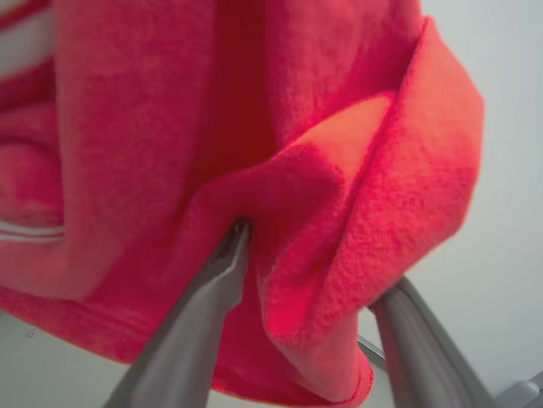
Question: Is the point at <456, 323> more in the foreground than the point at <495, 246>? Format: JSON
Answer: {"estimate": false}

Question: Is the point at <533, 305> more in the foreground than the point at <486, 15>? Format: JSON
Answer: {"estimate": false}

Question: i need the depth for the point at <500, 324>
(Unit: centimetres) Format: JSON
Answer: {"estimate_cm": 47.5}

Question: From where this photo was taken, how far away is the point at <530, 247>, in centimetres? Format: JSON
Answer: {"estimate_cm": 41.5}

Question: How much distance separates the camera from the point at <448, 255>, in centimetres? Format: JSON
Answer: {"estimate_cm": 48.8}

